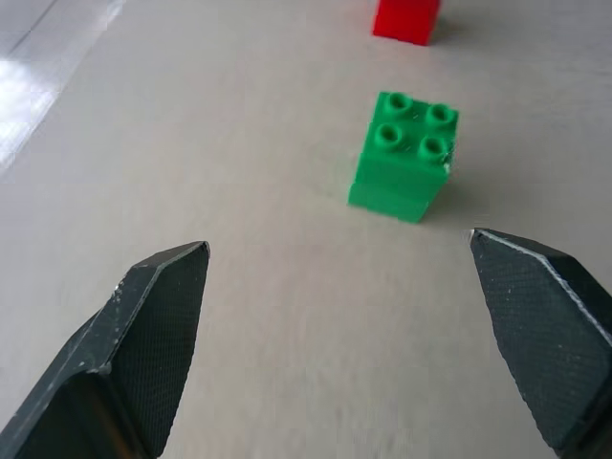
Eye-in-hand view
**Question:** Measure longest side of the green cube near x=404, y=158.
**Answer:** 46 mm

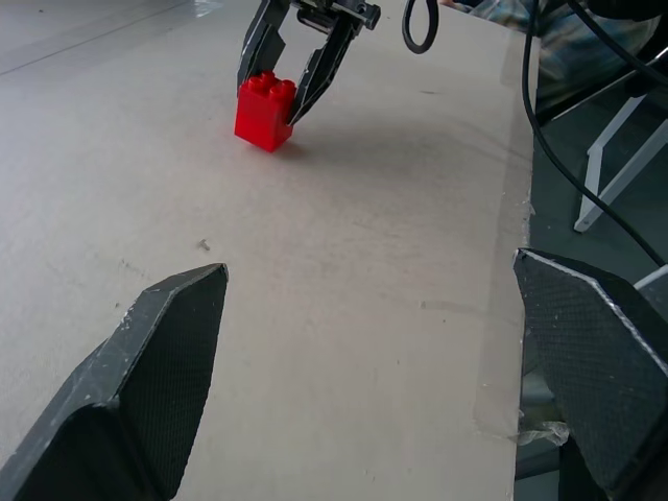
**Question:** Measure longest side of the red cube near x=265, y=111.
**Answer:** 48 mm

